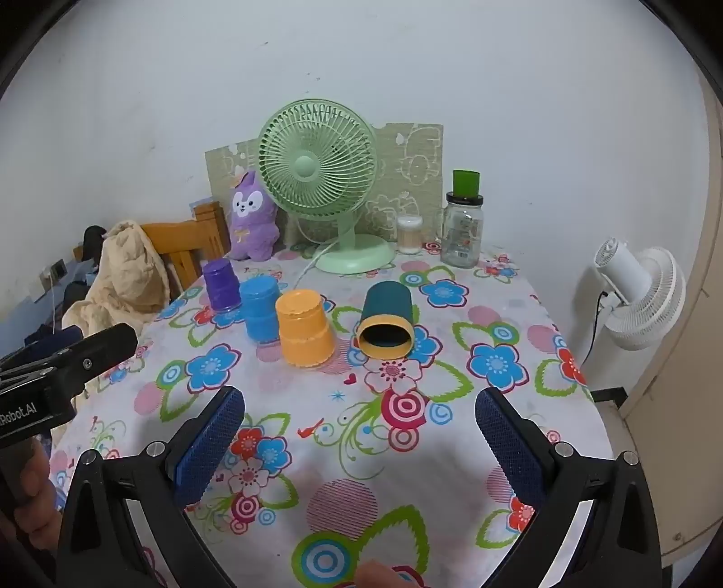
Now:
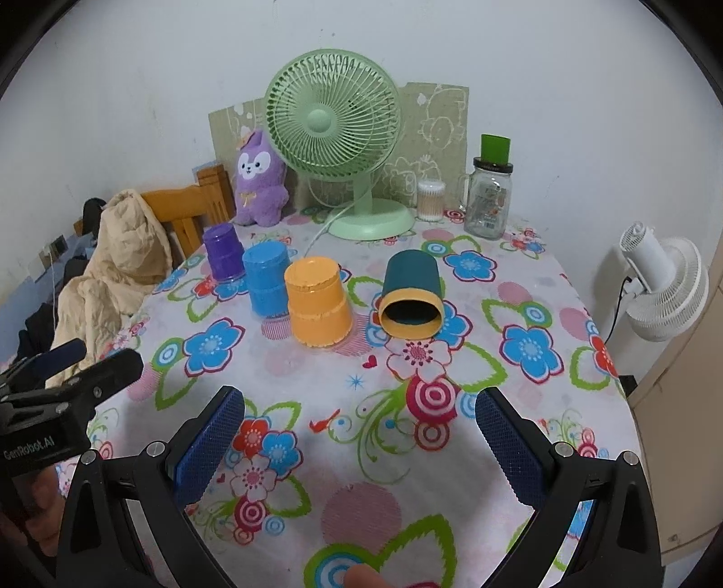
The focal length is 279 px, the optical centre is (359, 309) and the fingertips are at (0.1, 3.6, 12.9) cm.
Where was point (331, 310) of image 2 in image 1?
[316, 335]
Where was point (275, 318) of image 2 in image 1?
[268, 343]
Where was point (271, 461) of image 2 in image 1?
[264, 462]
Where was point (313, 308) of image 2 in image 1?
[300, 333]
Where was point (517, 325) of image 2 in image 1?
[485, 343]
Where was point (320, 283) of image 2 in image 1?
[305, 311]
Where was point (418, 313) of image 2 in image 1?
[392, 336]
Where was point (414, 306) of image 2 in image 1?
[387, 330]
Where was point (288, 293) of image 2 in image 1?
[279, 321]
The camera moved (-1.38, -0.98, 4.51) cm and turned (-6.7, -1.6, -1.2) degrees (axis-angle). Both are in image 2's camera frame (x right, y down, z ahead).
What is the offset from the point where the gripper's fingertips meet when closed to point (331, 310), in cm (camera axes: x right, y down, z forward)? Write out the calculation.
In image 1: (316, 335)
Lens distortion: too large to triangulate
Estimated depth ≈ 26.6 cm
Right of the camera = (x - centre x) * depth / focal length = (331 - 359) * 26.6 / 279 = -2.7 cm
Down from the camera = (y - centre y) * depth / focal length = (310 - 309) * 26.6 / 279 = 0.1 cm
From the fingertips = (right, down, depth) - fingertips = (-2.7, 0.1, 26.6) - (0.1, 3.6, 12.9) = (-2.8, -3.5, 13.7) cm
Is that point where the fingertips would close? no
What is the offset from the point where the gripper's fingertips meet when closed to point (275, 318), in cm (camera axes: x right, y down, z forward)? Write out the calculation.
In image 1: (268, 343)
Lens distortion: too large to triangulate
Estimated depth ≈ 33.0 cm
Right of the camera ≈ -10.2 cm
Down from the camera ≈ 1.1 cm
From the fingertips = (right, down, depth) - fingertips = (-10.2, 1.1, 33.0) - (0.1, 3.6, 12.9) = (-10.3, -2.5, 20.1) cm
Is that point where the fingertips would close? no
